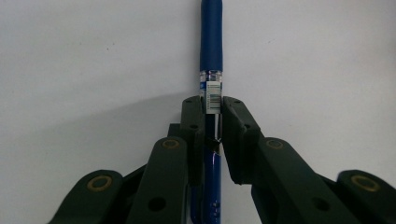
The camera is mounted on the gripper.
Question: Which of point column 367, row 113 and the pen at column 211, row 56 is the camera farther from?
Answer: point column 367, row 113

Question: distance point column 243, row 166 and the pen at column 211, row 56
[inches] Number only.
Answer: 1.9

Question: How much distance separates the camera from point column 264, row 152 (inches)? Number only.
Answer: 2.7

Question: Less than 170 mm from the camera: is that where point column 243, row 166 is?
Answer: yes

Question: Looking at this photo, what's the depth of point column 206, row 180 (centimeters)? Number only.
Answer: 9.0

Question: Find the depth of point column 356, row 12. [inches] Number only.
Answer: 5.3

